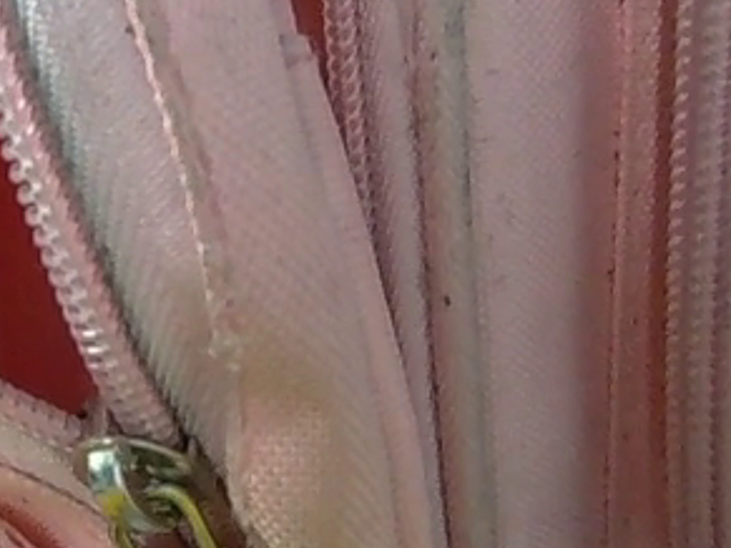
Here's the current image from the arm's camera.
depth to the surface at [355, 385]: 88 mm
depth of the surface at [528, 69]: 103 mm
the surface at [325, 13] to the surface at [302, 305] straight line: 28 mm
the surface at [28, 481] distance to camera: 83 mm
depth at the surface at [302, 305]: 85 mm
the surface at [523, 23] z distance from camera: 101 mm
